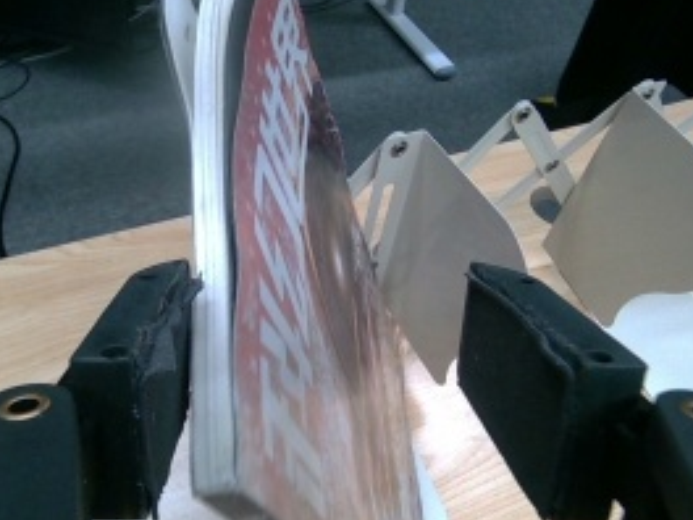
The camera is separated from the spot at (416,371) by 375 millimeters.
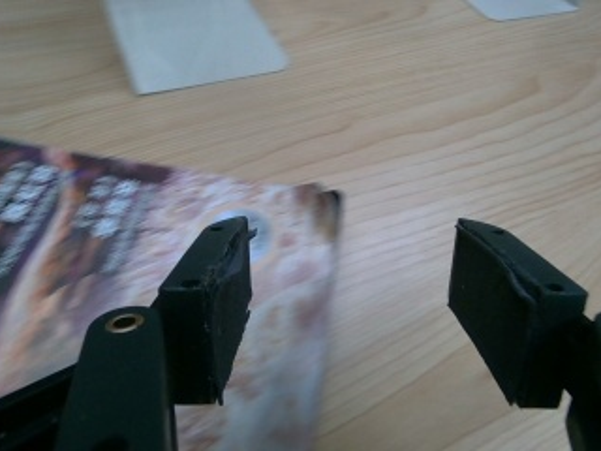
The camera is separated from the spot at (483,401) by 130 millimeters.
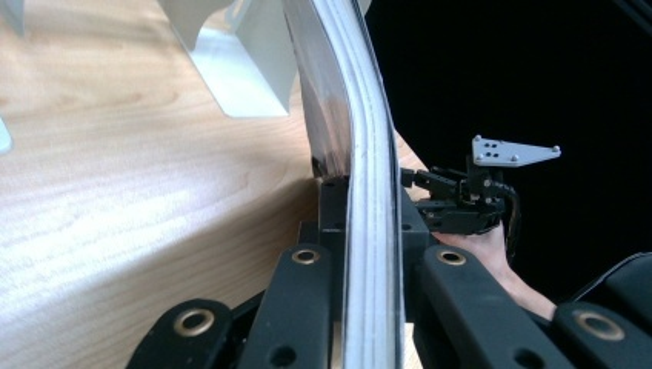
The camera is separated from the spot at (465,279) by 66 millimeters.
